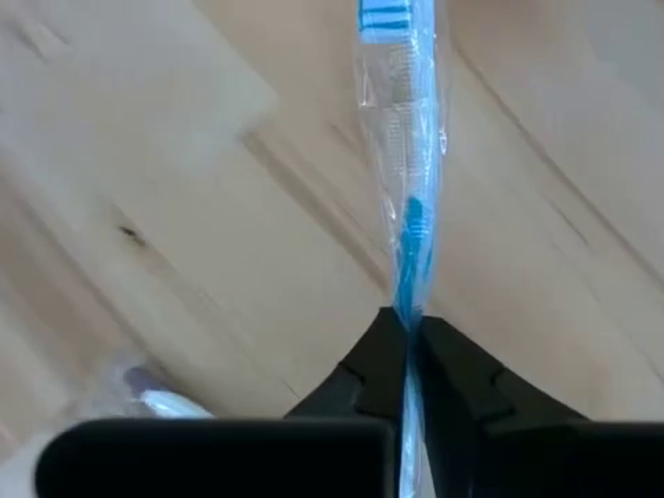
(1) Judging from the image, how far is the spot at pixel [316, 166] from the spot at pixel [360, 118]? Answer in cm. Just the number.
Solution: 2.3
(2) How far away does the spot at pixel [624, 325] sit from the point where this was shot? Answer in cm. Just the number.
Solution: 14.0
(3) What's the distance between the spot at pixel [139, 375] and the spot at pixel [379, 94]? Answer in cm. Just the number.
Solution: 13.2
